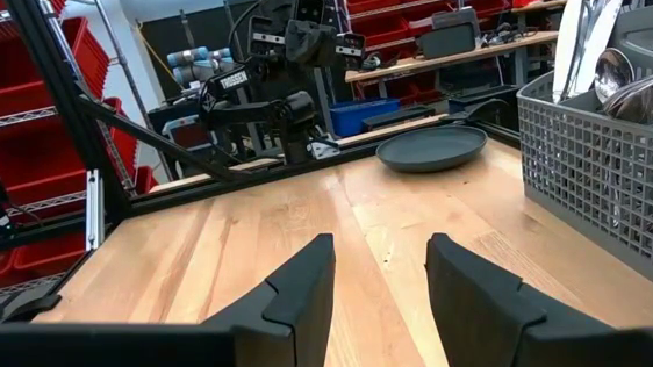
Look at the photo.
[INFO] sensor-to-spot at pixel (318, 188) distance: 66 cm.
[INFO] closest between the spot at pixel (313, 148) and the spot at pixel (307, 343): The spot at pixel (307, 343).
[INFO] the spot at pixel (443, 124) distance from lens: 81 cm.
